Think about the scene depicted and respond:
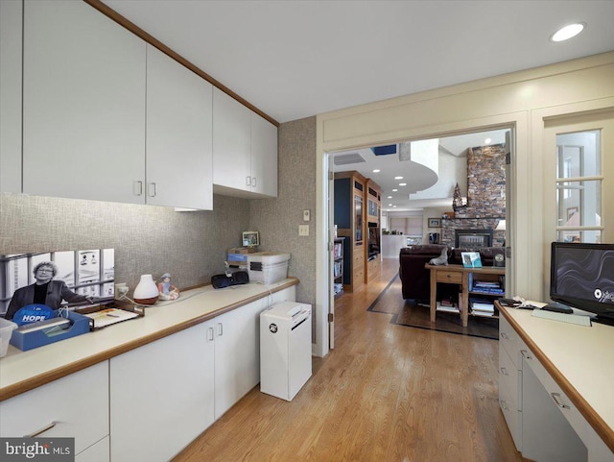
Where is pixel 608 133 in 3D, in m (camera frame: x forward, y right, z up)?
(1.71, 2.04, 0.65)

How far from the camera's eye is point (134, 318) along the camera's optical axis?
1.41 m

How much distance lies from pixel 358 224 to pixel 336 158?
2059 millimetres

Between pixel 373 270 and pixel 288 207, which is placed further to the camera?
pixel 373 270

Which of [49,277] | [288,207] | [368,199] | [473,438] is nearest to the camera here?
[49,277]

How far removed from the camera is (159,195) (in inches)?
60.5

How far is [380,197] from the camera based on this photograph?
8.68 meters

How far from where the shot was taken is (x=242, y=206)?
2.73 m

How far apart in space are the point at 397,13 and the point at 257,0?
2.41 ft

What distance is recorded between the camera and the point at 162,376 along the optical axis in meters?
1.30

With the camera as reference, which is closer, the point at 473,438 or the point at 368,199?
the point at 473,438

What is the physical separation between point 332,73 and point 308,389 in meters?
2.44

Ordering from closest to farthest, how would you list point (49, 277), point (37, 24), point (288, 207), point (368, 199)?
point (37, 24) < point (49, 277) < point (288, 207) < point (368, 199)

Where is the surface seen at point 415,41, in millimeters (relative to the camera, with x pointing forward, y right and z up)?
(1546, 666, 1155)

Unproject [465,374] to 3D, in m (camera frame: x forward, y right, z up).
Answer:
(2.24, 1.41, -1.27)

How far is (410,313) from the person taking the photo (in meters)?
3.88

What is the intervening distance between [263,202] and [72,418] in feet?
6.99

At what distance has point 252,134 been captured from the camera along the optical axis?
2338 millimetres

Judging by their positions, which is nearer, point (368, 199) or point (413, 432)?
point (413, 432)

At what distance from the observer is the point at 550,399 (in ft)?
4.41

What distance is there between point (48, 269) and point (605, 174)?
341 centimetres

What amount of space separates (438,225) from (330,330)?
10.8 metres

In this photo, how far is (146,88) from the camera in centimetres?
146
